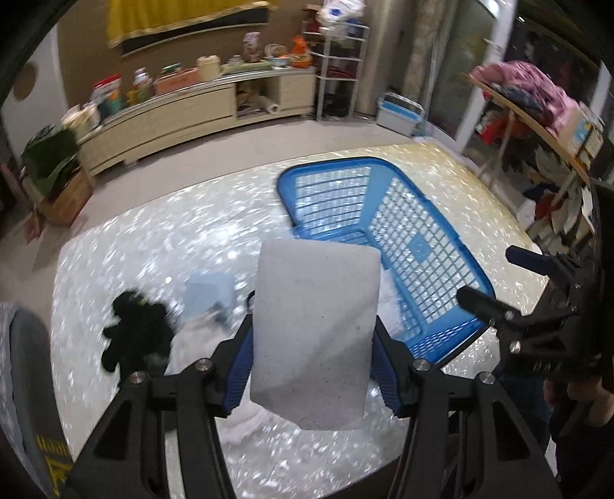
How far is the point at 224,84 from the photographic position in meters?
1.087

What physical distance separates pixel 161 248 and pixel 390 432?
451mm

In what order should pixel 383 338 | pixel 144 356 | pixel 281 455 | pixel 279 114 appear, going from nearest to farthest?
pixel 383 338, pixel 281 455, pixel 144 356, pixel 279 114

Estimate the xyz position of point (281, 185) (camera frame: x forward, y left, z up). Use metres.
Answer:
(0.260, 0.033, 0.082)

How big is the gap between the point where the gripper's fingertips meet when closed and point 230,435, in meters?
0.204

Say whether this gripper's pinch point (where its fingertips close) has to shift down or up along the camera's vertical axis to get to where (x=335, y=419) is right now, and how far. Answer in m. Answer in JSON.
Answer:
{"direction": "down", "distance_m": 0.045}

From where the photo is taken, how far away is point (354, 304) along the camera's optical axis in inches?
4.06

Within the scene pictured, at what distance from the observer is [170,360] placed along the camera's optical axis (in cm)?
24.6

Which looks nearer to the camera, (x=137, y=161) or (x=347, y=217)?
(x=347, y=217)

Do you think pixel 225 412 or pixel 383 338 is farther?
pixel 383 338

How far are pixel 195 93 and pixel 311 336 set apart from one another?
5.071 ft

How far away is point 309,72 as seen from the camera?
1.267m

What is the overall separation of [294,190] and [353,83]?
1757mm

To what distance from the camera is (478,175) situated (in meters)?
0.806

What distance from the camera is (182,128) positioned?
1.183m

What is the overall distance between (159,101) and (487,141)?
1.680m

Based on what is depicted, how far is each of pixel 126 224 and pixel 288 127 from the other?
4.625ft

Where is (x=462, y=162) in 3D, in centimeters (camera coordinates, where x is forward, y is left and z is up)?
(152.8, -125.2, 77.7)

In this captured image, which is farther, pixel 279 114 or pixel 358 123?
pixel 358 123

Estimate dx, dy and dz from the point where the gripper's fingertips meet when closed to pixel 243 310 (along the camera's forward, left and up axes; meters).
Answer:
(0.178, 0.092, -0.038)

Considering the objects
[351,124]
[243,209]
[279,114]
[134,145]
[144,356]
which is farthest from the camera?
[351,124]

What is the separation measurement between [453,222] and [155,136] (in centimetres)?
161.2

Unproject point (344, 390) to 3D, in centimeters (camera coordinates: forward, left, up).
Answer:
(9.7, -1.6, -6.3)

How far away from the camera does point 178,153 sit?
4.056 feet

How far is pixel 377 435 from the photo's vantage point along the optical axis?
0.225 m

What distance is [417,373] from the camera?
6.9cm

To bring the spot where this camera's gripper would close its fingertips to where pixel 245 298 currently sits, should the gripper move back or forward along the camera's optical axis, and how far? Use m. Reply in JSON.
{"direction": "forward", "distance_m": 0.188}
